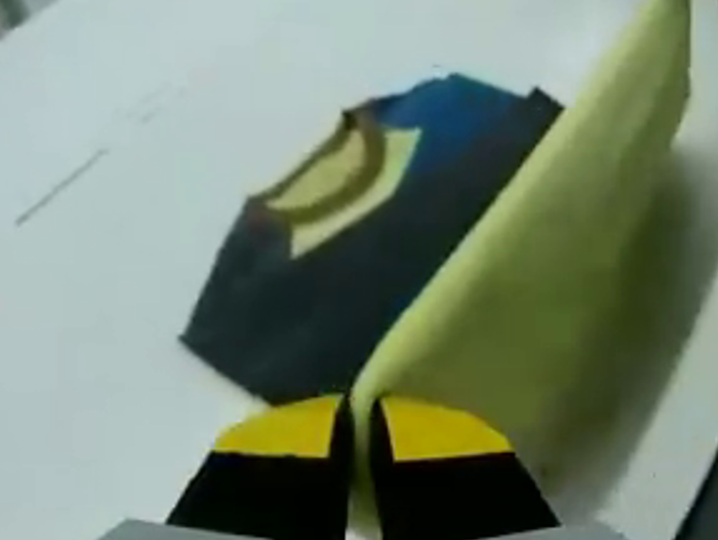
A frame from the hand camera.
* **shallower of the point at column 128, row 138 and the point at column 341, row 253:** The point at column 341, row 253.
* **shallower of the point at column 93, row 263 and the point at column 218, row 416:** The point at column 218, row 416.
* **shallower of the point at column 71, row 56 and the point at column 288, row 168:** The point at column 288, row 168.
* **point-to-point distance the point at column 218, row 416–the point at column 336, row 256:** 0.134 metres.
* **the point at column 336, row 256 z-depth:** 0.364 metres.
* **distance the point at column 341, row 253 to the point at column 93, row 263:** 0.212 metres.
